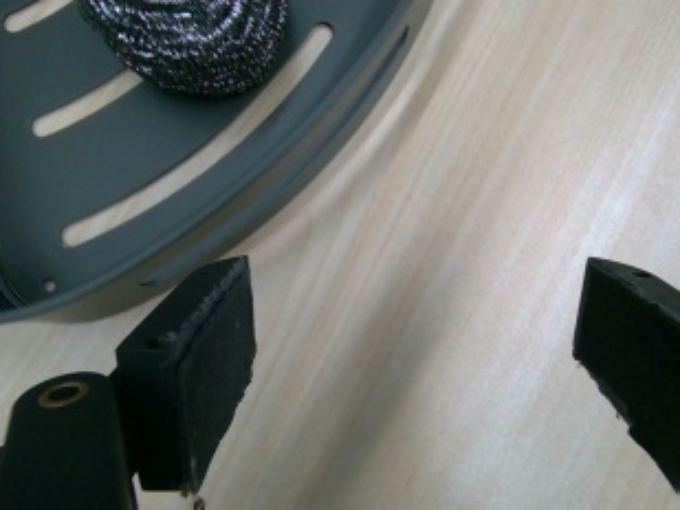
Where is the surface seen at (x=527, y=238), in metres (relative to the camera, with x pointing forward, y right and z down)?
(0.161, 0.065, -0.006)

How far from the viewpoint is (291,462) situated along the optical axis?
6.11 inches

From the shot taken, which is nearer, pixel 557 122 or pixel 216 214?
pixel 216 214

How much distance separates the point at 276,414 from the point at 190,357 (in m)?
0.094

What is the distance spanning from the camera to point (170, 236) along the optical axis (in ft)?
0.415

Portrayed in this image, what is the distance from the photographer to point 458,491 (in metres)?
0.152

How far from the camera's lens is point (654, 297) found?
0.247ft

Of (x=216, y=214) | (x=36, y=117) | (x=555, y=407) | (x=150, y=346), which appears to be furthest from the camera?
(x=36, y=117)

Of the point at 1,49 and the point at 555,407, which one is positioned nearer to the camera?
the point at 555,407

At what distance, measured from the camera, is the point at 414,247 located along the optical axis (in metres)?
0.163

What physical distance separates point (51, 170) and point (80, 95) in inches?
1.12

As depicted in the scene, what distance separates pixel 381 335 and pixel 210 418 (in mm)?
88

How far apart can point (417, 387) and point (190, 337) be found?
0.101m

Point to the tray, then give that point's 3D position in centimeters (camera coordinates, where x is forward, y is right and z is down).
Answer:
(40,201), at (17.1, -10.2, -1.9)

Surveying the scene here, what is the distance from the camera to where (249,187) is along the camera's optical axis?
13.1 cm

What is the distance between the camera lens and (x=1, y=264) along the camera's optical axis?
6.64 inches

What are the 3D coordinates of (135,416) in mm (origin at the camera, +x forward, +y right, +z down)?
(69, -29, 23)

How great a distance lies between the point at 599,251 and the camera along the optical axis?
0.524ft
